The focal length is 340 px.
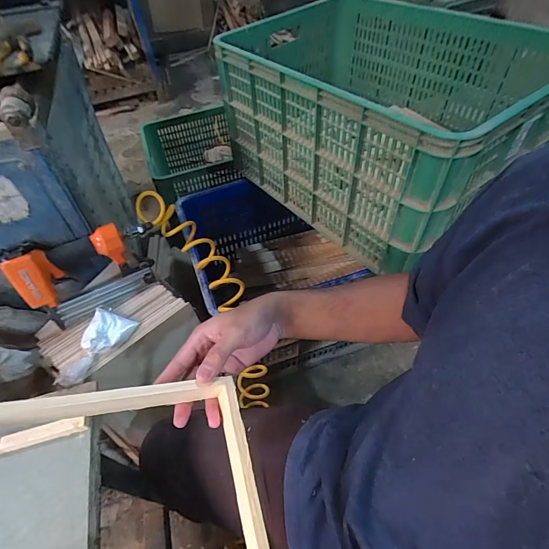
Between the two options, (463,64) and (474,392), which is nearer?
(474,392)

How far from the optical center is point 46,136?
1.775ft

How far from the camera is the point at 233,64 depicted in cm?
73.8

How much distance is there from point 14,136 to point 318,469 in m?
0.61

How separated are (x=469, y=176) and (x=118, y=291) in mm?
644

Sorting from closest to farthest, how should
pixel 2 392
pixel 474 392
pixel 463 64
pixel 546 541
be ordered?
pixel 546 541, pixel 474 392, pixel 2 392, pixel 463 64

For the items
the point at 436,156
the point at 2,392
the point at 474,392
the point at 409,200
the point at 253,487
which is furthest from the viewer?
the point at 2,392

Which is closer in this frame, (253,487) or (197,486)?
(253,487)

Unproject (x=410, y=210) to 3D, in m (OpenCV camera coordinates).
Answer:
(0.211, -0.097, 0.553)

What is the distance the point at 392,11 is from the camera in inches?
32.85

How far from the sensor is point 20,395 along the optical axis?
628mm

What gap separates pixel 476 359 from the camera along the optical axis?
24.2 centimetres

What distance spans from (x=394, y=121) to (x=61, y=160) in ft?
1.77

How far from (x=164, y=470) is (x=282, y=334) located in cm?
34.6

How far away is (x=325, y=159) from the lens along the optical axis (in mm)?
653

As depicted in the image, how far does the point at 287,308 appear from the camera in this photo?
0.38 metres

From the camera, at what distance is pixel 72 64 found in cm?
84.8

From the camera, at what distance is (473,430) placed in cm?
22.8

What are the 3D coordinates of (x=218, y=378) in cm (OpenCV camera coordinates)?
(-5.5, 10.2, 31.8)

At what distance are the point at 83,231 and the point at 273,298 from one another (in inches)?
17.13

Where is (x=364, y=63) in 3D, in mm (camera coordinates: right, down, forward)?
(234, -555, 959)

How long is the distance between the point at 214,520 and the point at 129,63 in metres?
2.24
